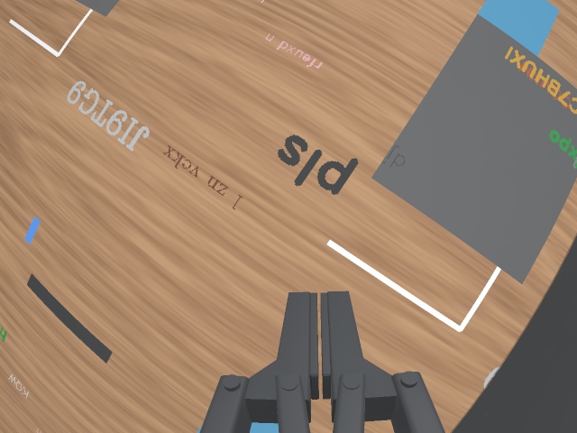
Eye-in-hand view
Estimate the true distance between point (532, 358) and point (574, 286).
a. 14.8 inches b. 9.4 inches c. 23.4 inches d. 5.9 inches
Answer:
d
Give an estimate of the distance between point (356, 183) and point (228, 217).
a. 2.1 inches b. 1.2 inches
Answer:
a
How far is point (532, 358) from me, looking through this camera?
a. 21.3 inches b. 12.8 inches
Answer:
a
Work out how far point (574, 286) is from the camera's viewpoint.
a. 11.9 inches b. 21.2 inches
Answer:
b
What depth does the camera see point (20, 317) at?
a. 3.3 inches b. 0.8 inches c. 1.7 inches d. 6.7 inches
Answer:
d
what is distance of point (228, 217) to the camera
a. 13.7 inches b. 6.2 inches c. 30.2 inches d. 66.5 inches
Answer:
b
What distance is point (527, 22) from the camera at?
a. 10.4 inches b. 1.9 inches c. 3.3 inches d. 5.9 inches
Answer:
d
